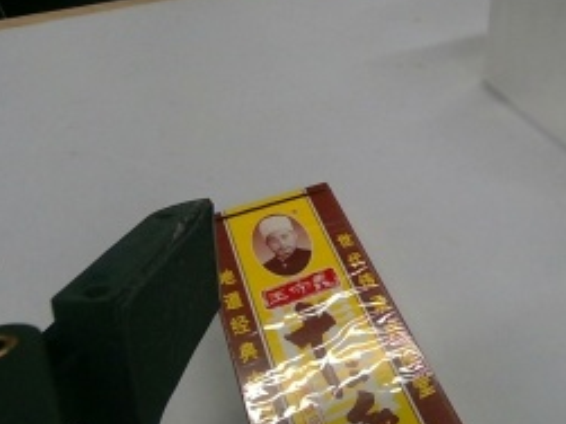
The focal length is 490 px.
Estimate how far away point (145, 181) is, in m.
0.255
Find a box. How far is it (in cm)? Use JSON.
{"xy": [350, 409], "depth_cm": 14.7}
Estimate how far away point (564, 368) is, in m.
0.185
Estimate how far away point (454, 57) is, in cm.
34.7
